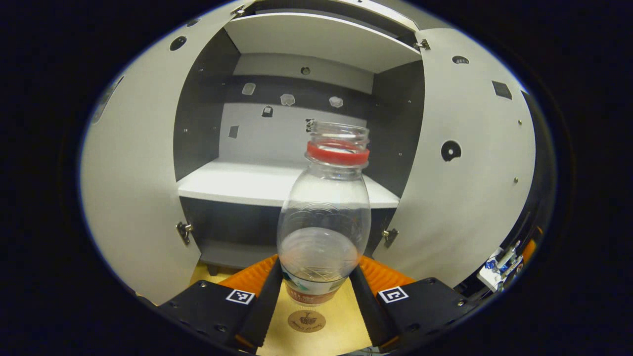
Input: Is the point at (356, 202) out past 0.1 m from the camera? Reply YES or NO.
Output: NO.
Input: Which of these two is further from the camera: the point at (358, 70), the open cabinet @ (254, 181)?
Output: The point at (358, 70).
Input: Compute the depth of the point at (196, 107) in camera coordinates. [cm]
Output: 23.3 cm.
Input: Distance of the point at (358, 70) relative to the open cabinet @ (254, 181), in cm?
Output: 56.7 cm.
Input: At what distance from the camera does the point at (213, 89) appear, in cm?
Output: 28.2 cm.
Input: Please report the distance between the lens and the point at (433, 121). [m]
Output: 0.230 m.
